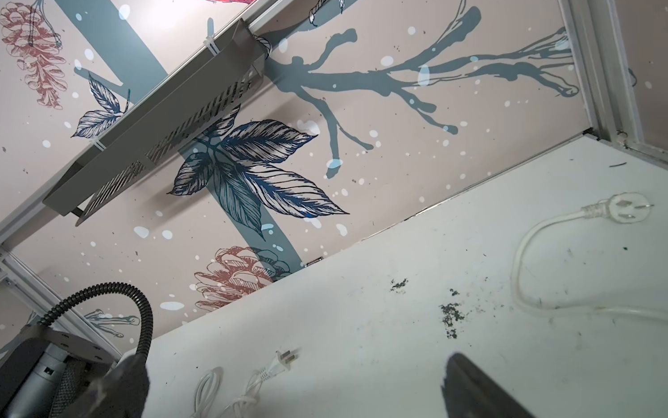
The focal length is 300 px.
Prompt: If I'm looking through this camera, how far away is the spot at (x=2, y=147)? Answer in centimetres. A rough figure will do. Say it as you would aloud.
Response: Fifty-four centimetres

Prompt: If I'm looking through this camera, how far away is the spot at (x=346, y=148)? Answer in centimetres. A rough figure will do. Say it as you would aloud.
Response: Fifty-six centimetres

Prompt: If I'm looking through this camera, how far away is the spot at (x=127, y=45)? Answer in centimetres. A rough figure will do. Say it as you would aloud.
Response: Forty-seven centimetres

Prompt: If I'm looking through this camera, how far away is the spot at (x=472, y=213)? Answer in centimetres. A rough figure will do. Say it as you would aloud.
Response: Fifty-one centimetres

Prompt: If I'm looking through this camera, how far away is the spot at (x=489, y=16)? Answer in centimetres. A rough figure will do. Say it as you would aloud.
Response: Forty-seven centimetres

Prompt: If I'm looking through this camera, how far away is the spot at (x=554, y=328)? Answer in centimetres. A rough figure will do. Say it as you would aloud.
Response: Thirty-three centimetres

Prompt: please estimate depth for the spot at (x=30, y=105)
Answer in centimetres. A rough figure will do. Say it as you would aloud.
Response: Fifty-one centimetres

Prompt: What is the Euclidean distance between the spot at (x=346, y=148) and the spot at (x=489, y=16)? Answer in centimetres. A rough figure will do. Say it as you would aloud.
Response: Twenty-eight centimetres

